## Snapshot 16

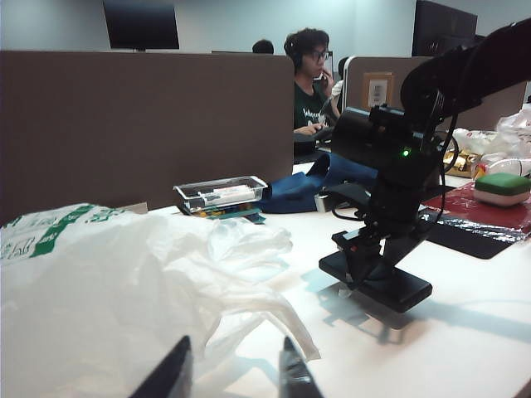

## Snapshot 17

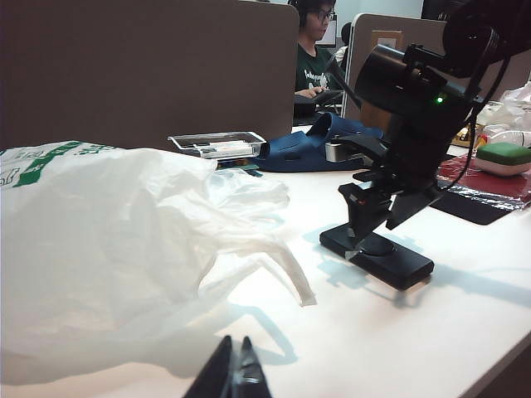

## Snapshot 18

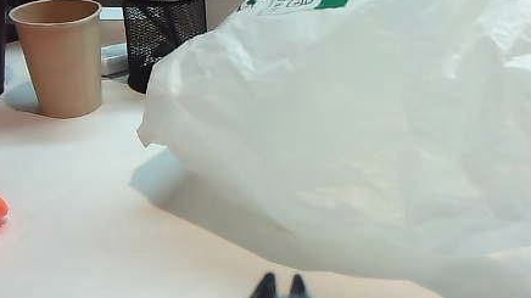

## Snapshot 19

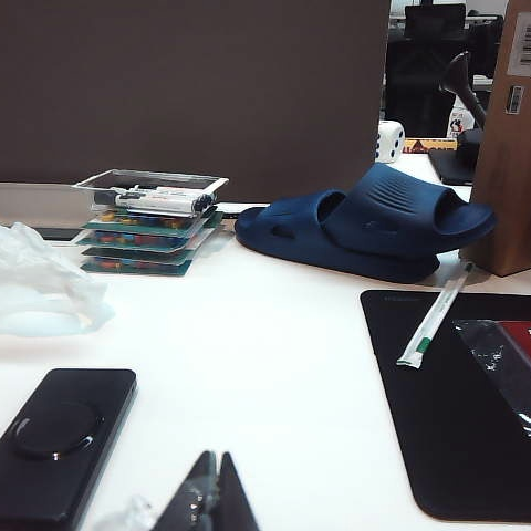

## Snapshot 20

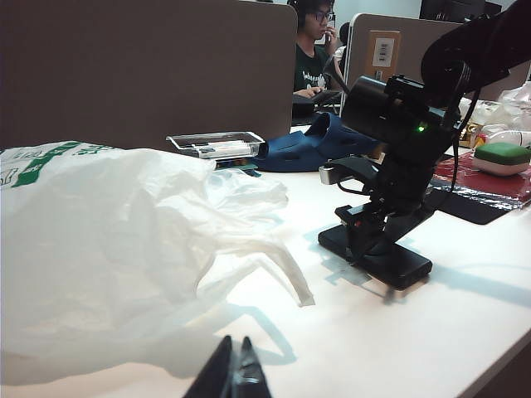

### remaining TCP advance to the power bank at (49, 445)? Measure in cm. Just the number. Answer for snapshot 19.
14.5

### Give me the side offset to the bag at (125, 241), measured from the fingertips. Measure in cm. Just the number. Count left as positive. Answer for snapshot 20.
11.2

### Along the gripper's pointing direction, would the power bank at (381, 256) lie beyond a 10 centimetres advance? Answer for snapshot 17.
Yes.

